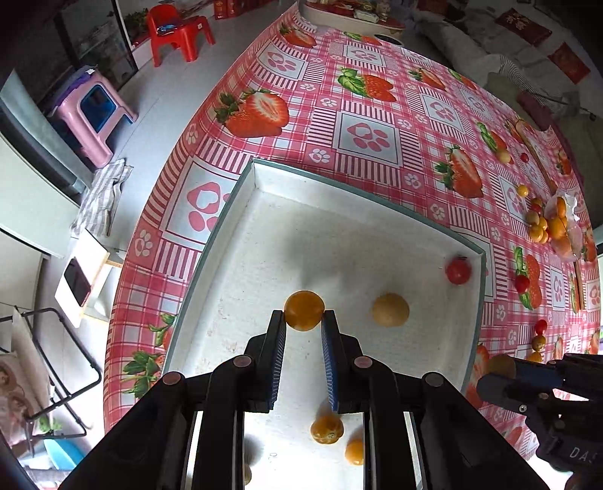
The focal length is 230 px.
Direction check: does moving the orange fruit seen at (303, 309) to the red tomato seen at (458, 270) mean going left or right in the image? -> Right
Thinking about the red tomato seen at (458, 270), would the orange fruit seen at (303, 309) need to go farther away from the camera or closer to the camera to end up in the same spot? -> Farther
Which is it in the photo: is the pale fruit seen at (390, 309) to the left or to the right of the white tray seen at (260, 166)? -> Right
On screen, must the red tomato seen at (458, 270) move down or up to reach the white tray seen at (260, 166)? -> Up
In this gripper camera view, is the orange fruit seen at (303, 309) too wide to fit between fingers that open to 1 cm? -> Yes
